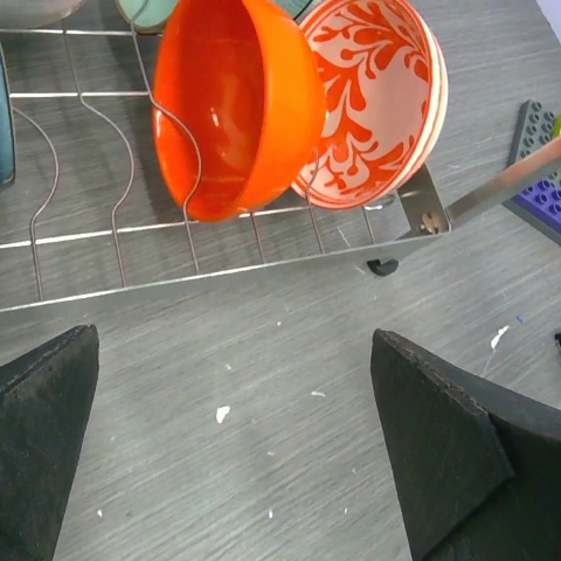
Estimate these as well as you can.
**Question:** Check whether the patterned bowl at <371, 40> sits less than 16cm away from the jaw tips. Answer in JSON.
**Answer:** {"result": false}

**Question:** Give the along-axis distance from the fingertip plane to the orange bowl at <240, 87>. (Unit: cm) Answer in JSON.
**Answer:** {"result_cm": 16.3}

